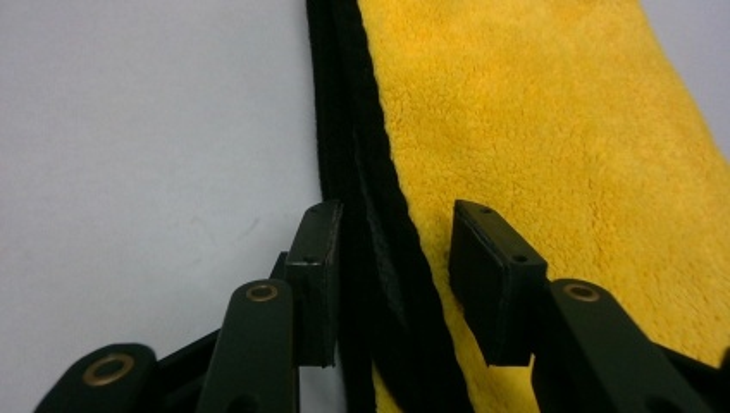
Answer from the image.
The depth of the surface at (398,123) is 0.13 m.
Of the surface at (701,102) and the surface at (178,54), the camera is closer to the surface at (178,54).
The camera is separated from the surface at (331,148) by 0.12 m.
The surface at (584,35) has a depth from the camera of 0.16 m.
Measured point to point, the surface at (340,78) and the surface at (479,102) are 0.05 m apart.
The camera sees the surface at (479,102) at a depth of 0.14 m.
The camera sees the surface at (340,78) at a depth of 0.14 m.
